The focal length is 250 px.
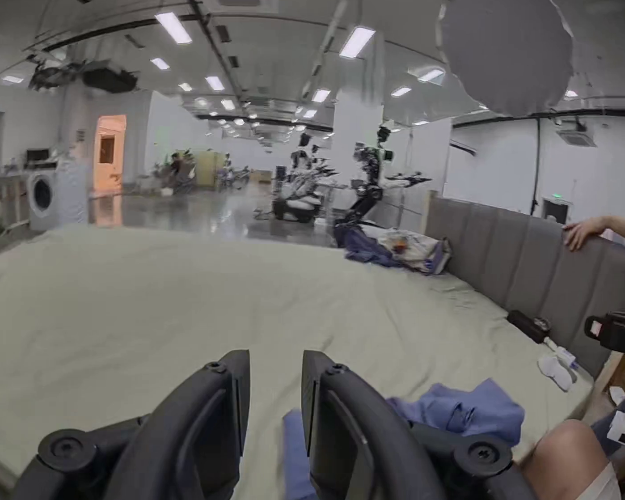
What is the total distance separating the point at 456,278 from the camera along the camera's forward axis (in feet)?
3.401

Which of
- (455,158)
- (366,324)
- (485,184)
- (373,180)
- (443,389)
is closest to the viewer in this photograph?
(443,389)

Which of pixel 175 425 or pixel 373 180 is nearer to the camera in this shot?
pixel 175 425

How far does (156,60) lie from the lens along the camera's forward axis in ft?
16.107

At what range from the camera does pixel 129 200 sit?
457.6cm

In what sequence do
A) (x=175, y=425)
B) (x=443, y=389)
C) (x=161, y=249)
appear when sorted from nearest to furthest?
(x=175, y=425)
(x=443, y=389)
(x=161, y=249)

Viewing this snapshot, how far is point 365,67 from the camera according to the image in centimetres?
546.6

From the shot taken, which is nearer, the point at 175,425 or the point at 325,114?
the point at 175,425

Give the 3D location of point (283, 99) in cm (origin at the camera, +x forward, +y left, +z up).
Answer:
(714.6, 81.2, 481.6)

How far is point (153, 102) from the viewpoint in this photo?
17.564 ft

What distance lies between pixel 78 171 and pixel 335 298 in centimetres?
311.9

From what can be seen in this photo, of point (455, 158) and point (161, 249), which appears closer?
point (161, 249)

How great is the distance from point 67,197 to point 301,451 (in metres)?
3.150

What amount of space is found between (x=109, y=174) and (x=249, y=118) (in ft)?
14.985

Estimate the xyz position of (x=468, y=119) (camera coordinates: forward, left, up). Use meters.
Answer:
(6.793, -5.352, 4.240)

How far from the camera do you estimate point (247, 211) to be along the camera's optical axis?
15.794 ft

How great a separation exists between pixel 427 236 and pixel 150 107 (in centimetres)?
752.8

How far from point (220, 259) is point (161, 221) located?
3255mm

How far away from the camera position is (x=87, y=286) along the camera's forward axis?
482 mm

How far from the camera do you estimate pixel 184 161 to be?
19.913 feet

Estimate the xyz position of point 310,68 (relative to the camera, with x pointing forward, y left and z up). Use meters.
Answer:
(6.261, -0.093, 5.341)

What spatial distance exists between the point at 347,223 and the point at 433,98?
7.297 metres

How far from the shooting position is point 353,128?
5.870 meters
